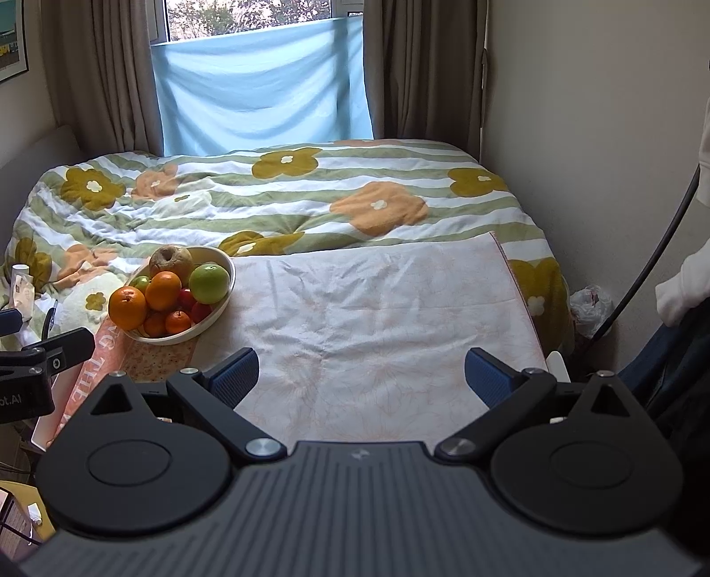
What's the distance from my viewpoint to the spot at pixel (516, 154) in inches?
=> Close to 46.1 inches.
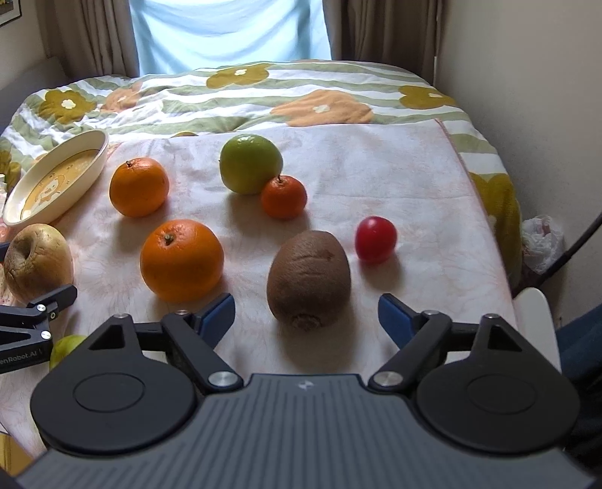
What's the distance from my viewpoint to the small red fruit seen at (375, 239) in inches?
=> Close to 7.2 inches.
